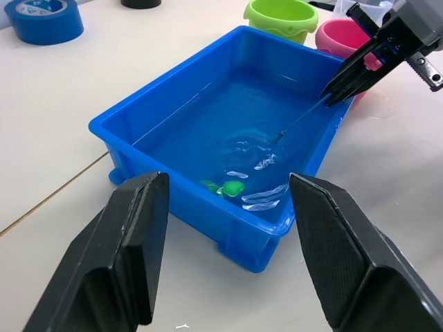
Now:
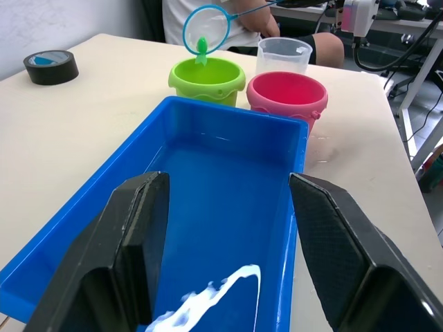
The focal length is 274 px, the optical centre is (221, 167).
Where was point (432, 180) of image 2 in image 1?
out of view
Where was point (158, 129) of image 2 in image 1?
[224, 55]
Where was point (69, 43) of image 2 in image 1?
out of view
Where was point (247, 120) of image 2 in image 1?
[311, 59]
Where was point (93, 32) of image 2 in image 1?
out of view
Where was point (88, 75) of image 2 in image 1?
out of view
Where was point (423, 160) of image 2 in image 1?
out of view
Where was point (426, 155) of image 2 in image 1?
out of view
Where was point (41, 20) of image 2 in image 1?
out of view
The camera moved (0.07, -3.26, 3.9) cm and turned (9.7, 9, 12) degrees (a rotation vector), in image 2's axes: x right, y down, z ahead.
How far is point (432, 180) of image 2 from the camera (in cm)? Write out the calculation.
In image 1: out of view, so can't triangulate
Depth by eye: about 120.0 cm
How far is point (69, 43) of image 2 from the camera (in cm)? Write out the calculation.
In image 1: out of view, so can't triangulate
Depth by eye: about 71.3 cm
